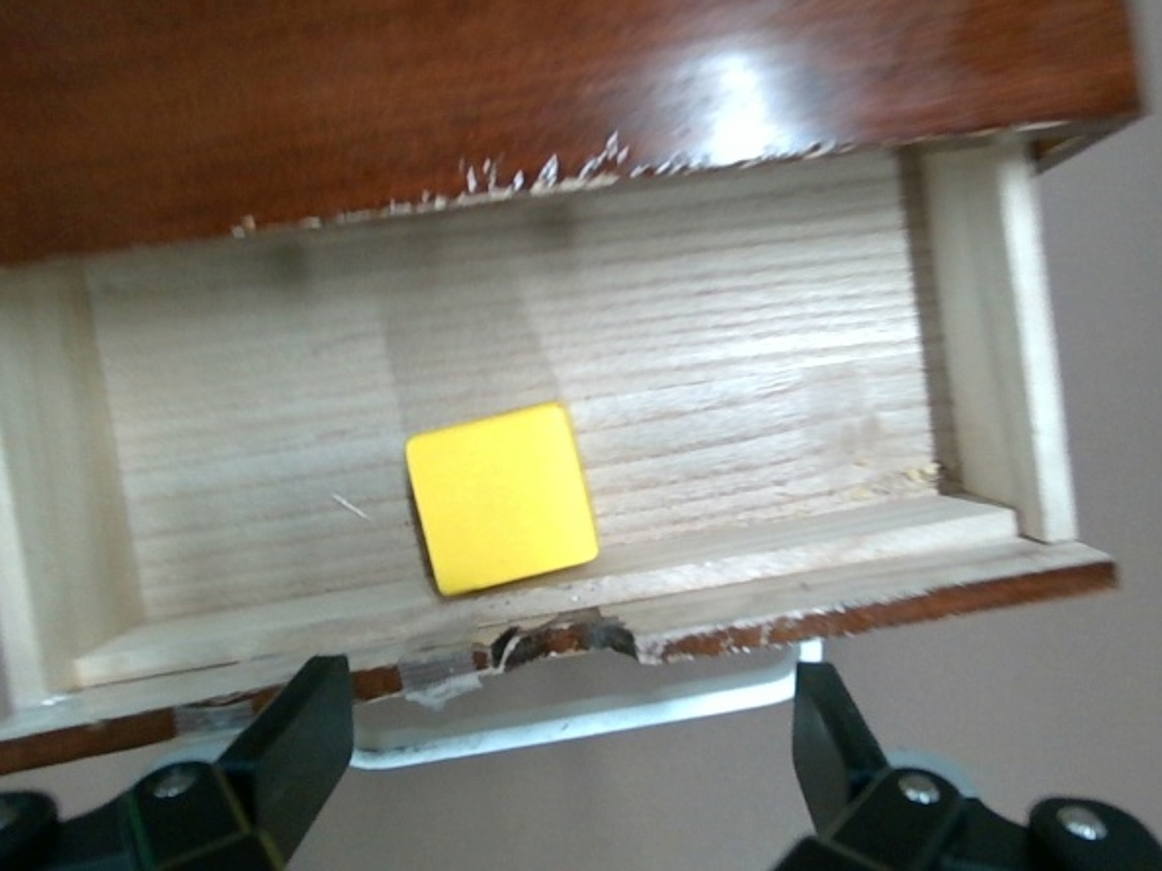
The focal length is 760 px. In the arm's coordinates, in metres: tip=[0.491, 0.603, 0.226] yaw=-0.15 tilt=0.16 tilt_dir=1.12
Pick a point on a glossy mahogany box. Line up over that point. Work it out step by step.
Glossy mahogany box: pixel (586, 51)
Going straight down, the gripper lands at: (582, 621)
Gap right in the image ~ 0.003 m
Gap up in the image ~ 0.147 m
Image right, in the arm's axes = (cos(yaw), sin(yaw)) = (cos(-0.15), sin(-0.15)) = (0.989, -0.149)
Image up, in the arm's axes = (-sin(yaw), cos(yaw)) = (0.149, 0.989)
Move = gap right * image right + gap up * image up = 0.003 * (0.989, -0.149) + 0.147 * (0.149, 0.989) = (0.025, 0.145) m
Goal = tip + move = (0.491, 0.603) + (0.025, 0.145) = (0.516, 0.748) m
Distance to move = sqrt(0.025**2 + 0.145**2) = 0.147 m
Already lined up (within 0.02 m)? 0.147 >= 0.02, so no
